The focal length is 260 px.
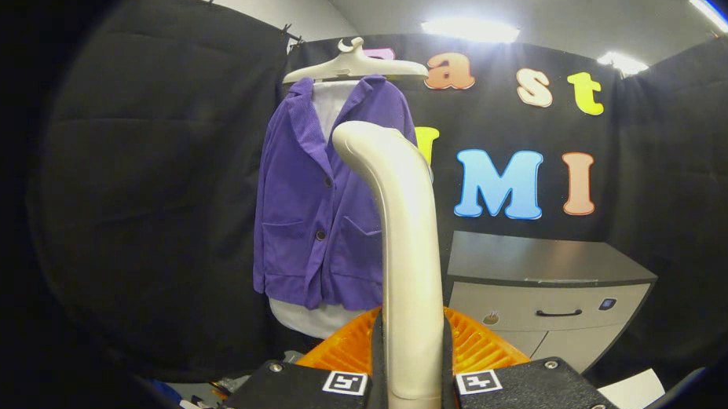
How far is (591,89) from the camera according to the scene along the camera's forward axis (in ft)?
2.45

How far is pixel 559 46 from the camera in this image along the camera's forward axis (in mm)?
2058

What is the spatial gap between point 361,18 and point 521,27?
2.21 meters

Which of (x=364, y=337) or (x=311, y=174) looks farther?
(x=311, y=174)

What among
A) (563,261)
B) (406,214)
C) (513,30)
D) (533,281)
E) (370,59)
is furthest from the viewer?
(513,30)

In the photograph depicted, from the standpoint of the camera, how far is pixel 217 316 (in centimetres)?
94.5

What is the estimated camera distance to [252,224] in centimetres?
112.6

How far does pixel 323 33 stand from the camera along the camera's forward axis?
230.1cm

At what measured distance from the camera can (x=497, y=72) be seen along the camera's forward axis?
35.61 inches

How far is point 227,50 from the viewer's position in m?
0.91

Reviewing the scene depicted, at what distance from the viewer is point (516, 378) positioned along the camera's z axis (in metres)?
0.05

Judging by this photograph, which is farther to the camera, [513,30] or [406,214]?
[513,30]

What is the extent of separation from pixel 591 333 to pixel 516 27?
12.151ft

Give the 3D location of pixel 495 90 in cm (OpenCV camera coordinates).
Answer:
(55.1, -57.4, 90.8)

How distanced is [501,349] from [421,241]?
0.07m

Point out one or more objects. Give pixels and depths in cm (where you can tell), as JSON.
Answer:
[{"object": "grey-topped cabinet", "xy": [544, 290], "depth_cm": 39.0}, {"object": "white sheet", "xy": [631, 390]}, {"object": "purple jacket", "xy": [320, 208], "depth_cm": 53.4}, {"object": "white shirt", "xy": [332, 108], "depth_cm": 55.9}, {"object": "white hanger", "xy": [354, 65]}, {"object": "cream-white garment steamer", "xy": [407, 251], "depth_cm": 12.1}]

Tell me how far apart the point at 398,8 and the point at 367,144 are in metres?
3.67

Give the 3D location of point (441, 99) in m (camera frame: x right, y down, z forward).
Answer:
(0.316, -0.519, 0.981)
